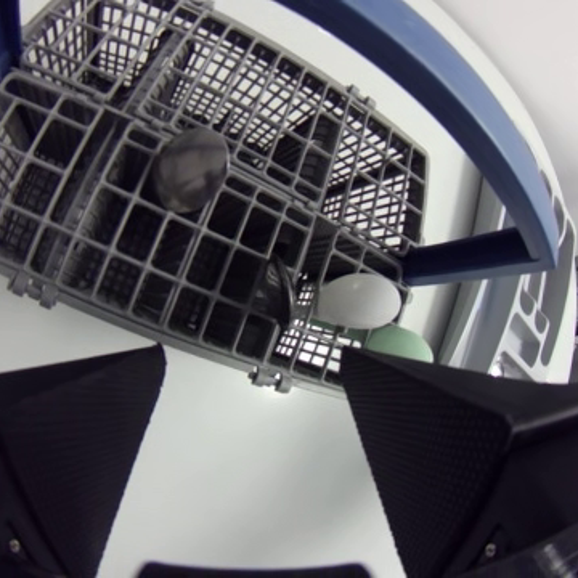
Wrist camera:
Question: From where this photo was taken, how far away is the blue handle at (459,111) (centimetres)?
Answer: That's 6.1 centimetres.

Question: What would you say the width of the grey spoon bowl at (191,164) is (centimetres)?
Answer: Close to 3.3 centimetres.

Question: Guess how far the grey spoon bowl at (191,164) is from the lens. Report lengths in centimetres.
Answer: 12.4 centimetres.

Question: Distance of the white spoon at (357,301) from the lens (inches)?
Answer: Depth: 5.4 inches.

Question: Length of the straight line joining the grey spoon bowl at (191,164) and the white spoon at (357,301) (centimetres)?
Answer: It's about 8.0 centimetres.

